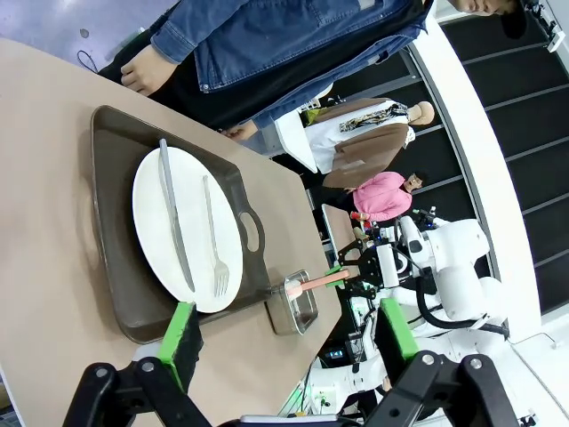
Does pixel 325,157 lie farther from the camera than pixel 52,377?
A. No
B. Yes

B.

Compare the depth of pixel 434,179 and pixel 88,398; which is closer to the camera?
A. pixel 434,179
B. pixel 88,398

B.

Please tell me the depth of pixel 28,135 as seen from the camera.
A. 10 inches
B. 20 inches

A.

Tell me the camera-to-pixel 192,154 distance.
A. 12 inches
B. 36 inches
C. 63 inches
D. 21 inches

D.

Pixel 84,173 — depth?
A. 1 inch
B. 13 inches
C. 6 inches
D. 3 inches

B.

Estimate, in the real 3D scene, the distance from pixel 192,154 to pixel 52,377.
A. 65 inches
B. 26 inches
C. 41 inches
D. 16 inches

D.

